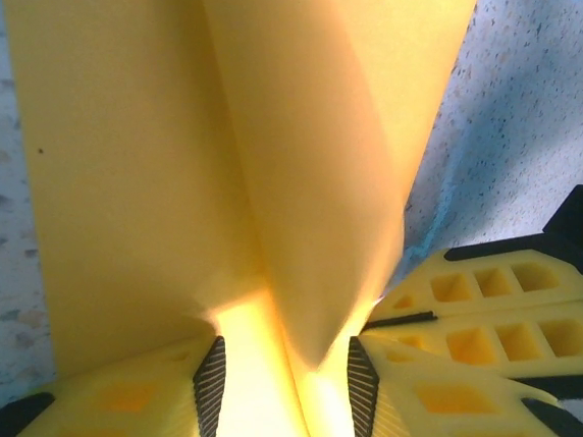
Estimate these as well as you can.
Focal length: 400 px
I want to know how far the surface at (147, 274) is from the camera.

7.1 cm.

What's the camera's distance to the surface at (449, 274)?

12.5 cm.

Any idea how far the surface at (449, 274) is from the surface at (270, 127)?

8.0 cm.

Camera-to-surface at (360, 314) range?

12.0 cm.

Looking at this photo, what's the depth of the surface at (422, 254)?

16.1 cm.

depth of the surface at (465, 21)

11.1 cm.

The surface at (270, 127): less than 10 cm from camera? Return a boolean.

True

